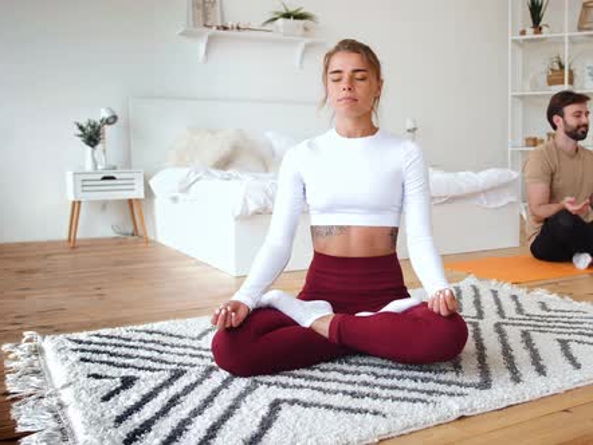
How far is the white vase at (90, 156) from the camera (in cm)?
430.5
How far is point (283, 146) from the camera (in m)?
4.84
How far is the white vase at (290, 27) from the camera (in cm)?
504.7
